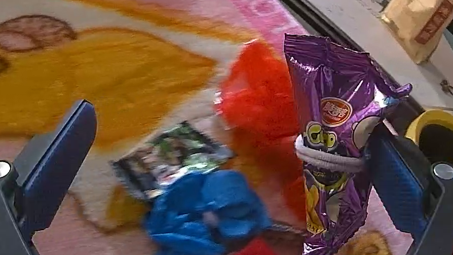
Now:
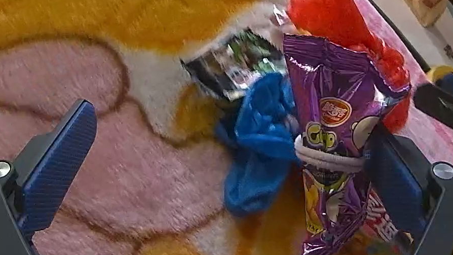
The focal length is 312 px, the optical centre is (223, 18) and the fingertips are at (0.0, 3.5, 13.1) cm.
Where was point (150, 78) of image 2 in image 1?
[87, 174]
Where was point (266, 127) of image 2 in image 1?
[179, 226]
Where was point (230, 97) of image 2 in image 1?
[151, 196]
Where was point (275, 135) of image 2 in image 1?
[184, 234]
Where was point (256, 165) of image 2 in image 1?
[174, 254]
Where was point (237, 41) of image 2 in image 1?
[167, 139]
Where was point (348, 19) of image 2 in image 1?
[282, 107]
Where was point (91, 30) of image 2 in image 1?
[38, 129]
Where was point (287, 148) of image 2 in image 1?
[196, 244]
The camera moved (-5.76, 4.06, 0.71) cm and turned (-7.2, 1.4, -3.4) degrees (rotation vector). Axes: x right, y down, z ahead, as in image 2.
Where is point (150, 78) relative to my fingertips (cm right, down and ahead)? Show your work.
Same point in image 1: (87, 174)
Lens distortion: too large to triangulate
Estimated depth ≈ 17.7 cm
Right of the camera ≈ -4.3 cm
Down from the camera ≈ 3.5 cm
From the fingertips = (right, down, depth) - fingertips = (-4.3, 3.5, 17.7) - (0.0, 3.5, 13.1) = (-4.3, 0.0, 4.6) cm
Between the fingers? no
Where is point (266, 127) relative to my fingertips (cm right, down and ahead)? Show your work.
Same point in image 1: (179, 226)
Lens distortion: too large to triangulate
Estimated depth ≈ 15.5 cm
Right of the camera ≈ 2.3 cm
Down from the camera ≈ 5.7 cm
From the fingertips = (right, down, depth) - fingertips = (2.3, 5.7, 15.5) - (0.0, 3.5, 13.1) = (2.3, 2.2, 2.4) cm
Between the fingers? no
